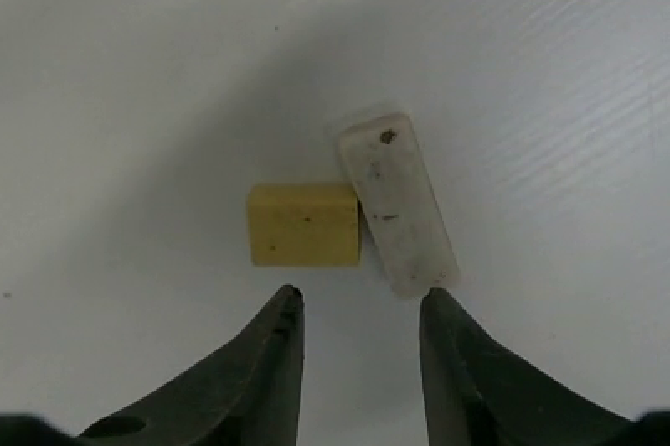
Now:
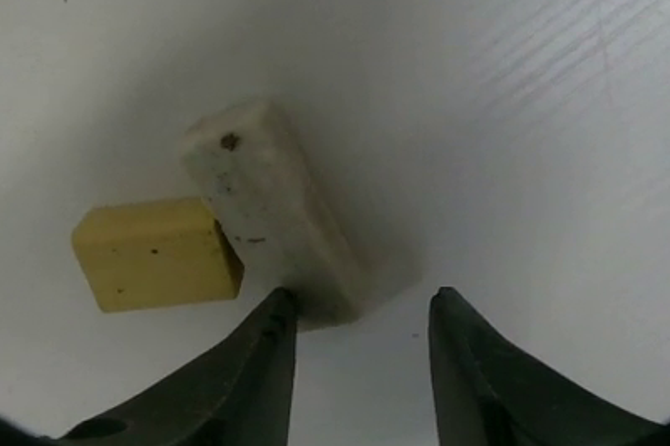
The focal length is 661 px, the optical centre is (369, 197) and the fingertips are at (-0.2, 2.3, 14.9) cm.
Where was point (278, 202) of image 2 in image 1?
[413, 186]
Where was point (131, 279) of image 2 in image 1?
[283, 239]
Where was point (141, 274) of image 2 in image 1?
[292, 236]
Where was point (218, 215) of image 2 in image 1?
[362, 196]
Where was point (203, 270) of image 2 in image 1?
[340, 240]
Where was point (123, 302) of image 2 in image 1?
[272, 258]
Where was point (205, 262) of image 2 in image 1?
[343, 233]
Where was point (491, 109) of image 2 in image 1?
[567, 140]
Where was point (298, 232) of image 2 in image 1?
[424, 212]
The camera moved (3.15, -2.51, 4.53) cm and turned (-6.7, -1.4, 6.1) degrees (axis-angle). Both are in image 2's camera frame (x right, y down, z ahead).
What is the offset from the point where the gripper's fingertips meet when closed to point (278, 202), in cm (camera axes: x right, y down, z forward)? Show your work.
In image 1: (413, 186)
Lens distortion: small
With the camera's turn undone = (413, 186) rotated by (6.7, 1.4, -6.1) degrees = (424, 103)
Parallax in x = 424 - 278 = 146 px
Pixels from centre = 424 - 369 = 55 px
Depth = (focal length * move right - pixels from centre * move ahead) / parallax = (661 * 3.15 - 55 * 4.53) / 146 = (2082.15 - 249.15) / 146 = 1833 / 146 = 12.6 cm
Right of the camera = (x - centre x) * depth / focal length = (278 - 369) * 12.6 / 661 = -1.7 cm
Down from the camera = (y - centre y) * depth / focal length = (202 - 197) * 12.6 / 661 = 0.1 cm
Offset = (right, down, depth) - fingertips = (-1.7, 0.1, 12.6) - (-0.2, 2.3, 14.9) = (-1.5, -2.2, -2.3) cm
Between the fingers? no
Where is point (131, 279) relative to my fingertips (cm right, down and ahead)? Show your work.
In image 1: (283, 239)
Lens distortion: small
With the camera's turn undone = (283, 239) rotated by (6.7, 1.4, -6.1) degrees = (300, 170)
Parallax in x = 300 - 131 = 169 px
Pixels from centre = 300 - 369 = -69 px
Depth = (focal length * move right - pixels from centre * move ahead) / parallax = (661 * 3.15 - (-69) * 4.53) / 169 = (2082.15 - (-312.57)) / 169 = 2394.72 / 169 = 14.2 cm
Right of the camera = (x - centre x) * depth / focal length = (131 - 369) * 14.2 / 661 = -5.1 cm
Down from the camera = (y - centre y) * depth / focal length = (279 - 197) * 14.2 / 661 = 1.8 cm
Offset = (right, down, depth) - fingertips = (-5.1, 1.8, 14.2) - (-0.2, 2.3, 14.9) = (-4.9, -0.5, -0.7) cm
Between the fingers? maybe
